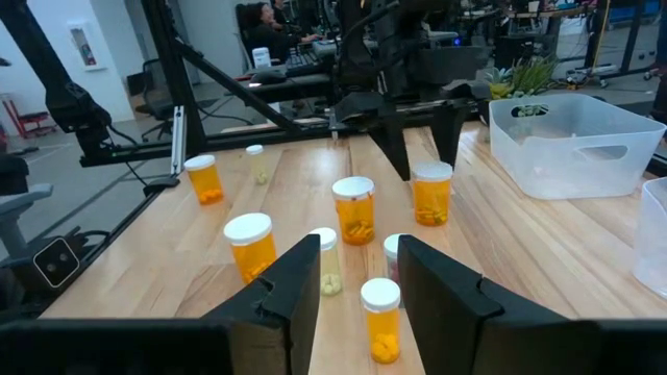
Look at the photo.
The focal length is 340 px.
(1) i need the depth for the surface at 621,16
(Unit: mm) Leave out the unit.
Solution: 3629
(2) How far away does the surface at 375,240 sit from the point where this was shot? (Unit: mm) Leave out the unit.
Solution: 378
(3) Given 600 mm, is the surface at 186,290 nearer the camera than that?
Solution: Yes.
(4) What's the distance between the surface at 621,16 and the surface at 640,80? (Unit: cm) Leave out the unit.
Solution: 74.8
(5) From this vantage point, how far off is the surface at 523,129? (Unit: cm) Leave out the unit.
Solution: 54.1
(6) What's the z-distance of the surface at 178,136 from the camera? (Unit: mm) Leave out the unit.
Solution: 663
